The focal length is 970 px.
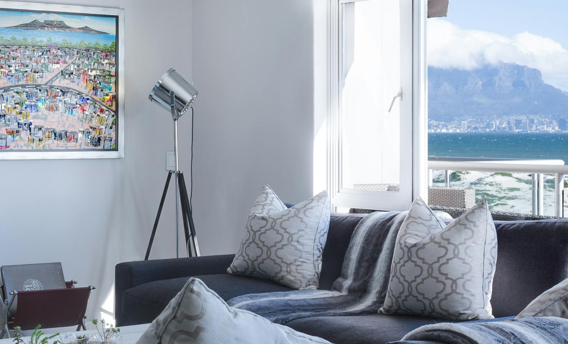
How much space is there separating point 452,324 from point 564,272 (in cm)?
246

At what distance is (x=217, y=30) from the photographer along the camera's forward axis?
20.9 feet

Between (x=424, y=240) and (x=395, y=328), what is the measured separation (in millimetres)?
449

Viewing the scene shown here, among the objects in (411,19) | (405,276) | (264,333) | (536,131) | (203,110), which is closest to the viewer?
(264,333)

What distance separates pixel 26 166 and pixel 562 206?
3.13m

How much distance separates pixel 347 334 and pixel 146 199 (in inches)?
109

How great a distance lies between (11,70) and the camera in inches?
224

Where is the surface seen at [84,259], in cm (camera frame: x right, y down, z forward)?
(-127, 56, 608)

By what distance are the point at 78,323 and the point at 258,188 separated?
4.78 feet

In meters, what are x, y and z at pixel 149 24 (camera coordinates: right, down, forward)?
(-0.88, -0.98, 6.36)

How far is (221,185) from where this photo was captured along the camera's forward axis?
6.38 m

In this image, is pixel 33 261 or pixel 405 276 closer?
pixel 405 276

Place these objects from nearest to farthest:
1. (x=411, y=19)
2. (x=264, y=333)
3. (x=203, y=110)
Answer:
1. (x=264, y=333)
2. (x=411, y=19)
3. (x=203, y=110)

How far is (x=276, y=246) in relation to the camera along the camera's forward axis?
491cm

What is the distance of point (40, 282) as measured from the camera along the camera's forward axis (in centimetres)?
576

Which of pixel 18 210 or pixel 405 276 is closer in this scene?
pixel 405 276

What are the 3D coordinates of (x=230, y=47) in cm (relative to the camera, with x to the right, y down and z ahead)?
(-35, -80, 630)

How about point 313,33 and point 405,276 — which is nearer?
point 405,276

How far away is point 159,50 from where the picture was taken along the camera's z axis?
21.1 feet

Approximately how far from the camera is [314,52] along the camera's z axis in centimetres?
578

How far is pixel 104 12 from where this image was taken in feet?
19.9

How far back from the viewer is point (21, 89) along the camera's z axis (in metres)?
5.74

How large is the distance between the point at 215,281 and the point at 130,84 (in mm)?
1939
